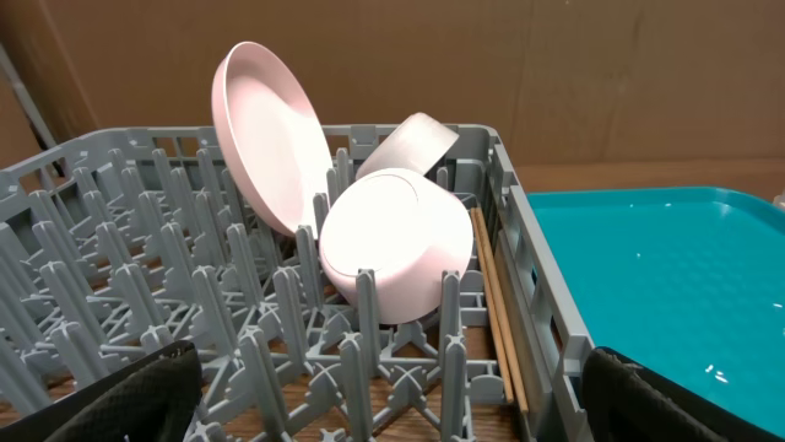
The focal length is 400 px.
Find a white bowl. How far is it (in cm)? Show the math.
Location: (396, 231)
Edges: (349, 301), (439, 187)
Apparent span = sqrt((439 - 349)**2 + (301 - 187)**2) = 145 px
Real span ~ 10.1 cm
Distance = focal length * real span / apparent span = 400 * 10.1 / 145 = 27.9 cm
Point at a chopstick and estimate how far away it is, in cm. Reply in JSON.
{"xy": [483, 241], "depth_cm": 38.4}
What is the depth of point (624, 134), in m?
0.596
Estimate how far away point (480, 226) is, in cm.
40.5
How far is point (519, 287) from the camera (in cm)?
27.3
